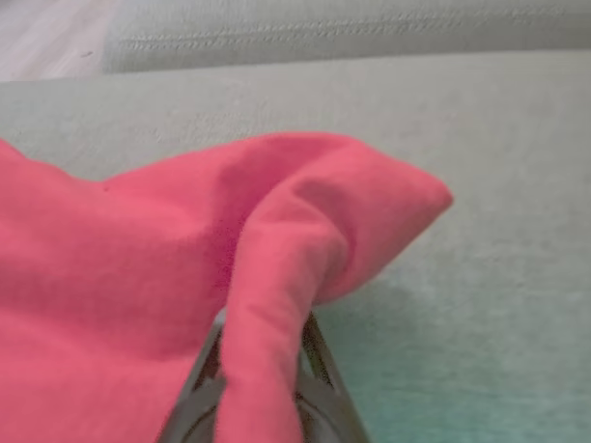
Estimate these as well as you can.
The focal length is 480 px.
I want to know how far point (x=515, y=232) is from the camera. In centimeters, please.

15.7 cm.

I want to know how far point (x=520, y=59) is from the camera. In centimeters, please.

27.4 cm.

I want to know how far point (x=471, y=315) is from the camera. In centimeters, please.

13.3 cm.

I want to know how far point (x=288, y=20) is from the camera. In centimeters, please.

42.6 cm.

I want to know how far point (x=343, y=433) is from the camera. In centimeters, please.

6.7 cm.

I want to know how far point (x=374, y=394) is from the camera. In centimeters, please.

11.7 cm.

